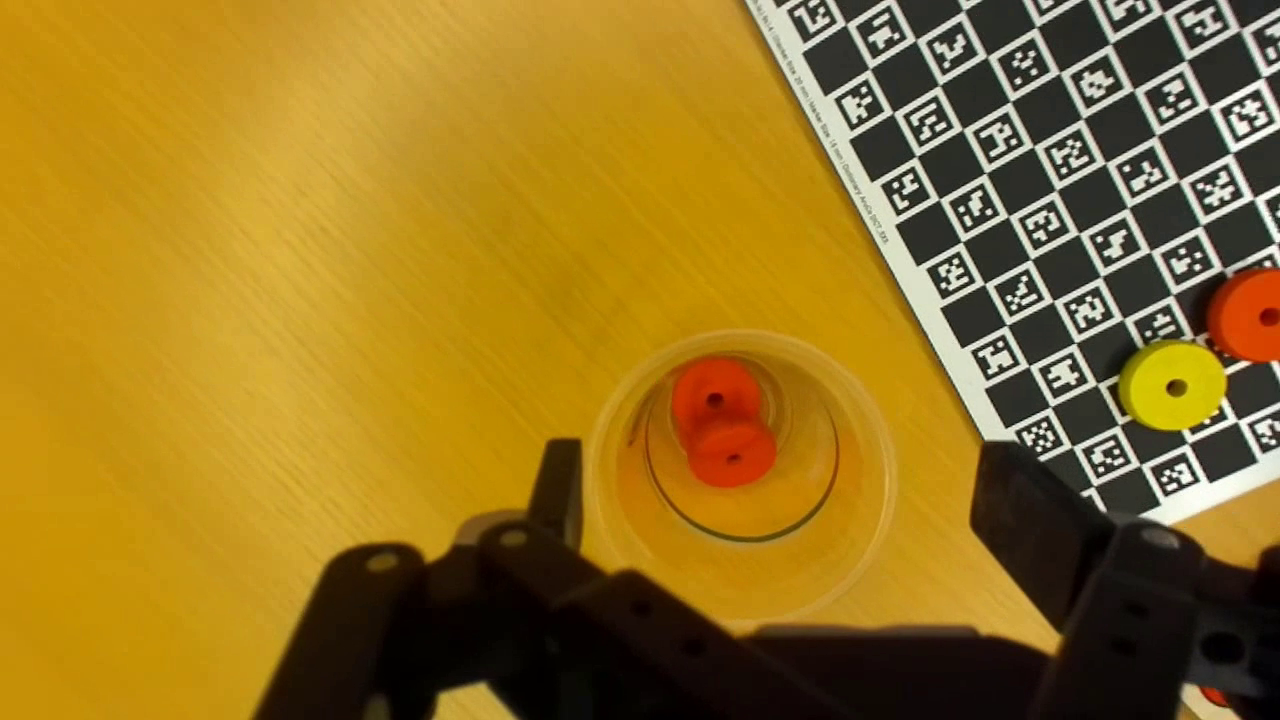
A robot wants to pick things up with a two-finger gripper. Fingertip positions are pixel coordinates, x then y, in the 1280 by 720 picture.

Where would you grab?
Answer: [[1103, 377], [1229, 390]]

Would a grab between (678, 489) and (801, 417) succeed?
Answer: Yes

